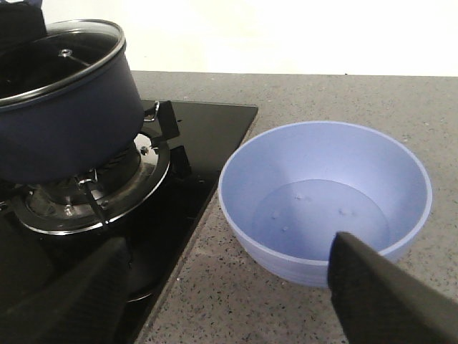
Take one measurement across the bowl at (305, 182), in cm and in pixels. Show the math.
Actual span ~ 14.3 cm
Edge pixels: (233, 232), (420, 162)
Apparent span = sqrt((420 - 233)**2 + (232 - 162)**2) = 200 px
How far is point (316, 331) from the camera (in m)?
0.247
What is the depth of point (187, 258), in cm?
31.0
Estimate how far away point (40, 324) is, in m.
0.067
